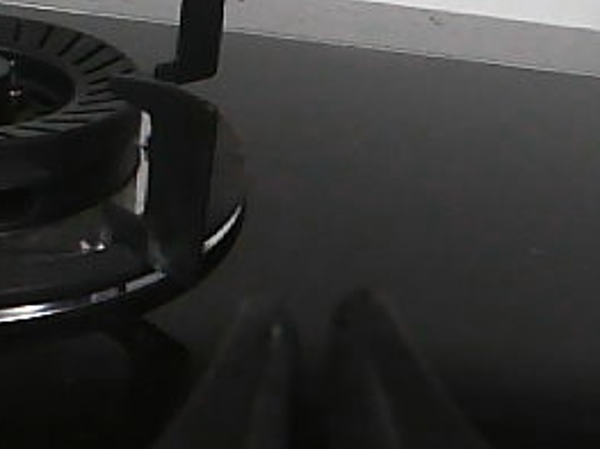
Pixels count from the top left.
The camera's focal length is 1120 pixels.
How far is the spot at pixel (96,260) from me, looking through this camera in cm? 28.8cm
Along the viewing direction, how far away is the spot at pixel (160,386) in cm? 27.0cm
Which one is closer to the lens, the spot at pixel (174,101) or the spot at pixel (224,276), in this image? the spot at pixel (174,101)
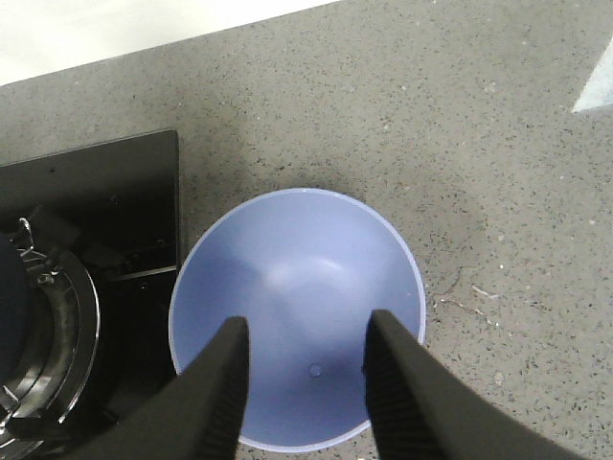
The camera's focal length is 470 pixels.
How far is the spot at pixel (479,346) from me, looking through this camera in cm? 31.1cm
Along the viewing direction, how far away is the spot at pixel (281,411) in cm? 27.6cm
Which one is closer to the lens, the spot at pixel (99,51) or the spot at pixel (447,247), in this image? the spot at pixel (447,247)
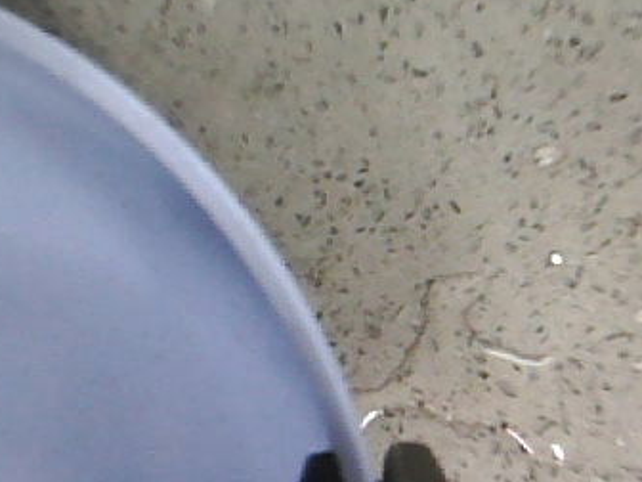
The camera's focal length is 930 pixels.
How far is the spot at pixel (266,423) from me, looking through this camera in cm? 15.2cm
Along the viewing direction, how far away is the spot at pixel (388,163) in cm? 19.4cm
Which one is closer to the lens, the spot at pixel (125,65) or the spot at pixel (195,230), in this image? the spot at pixel (195,230)
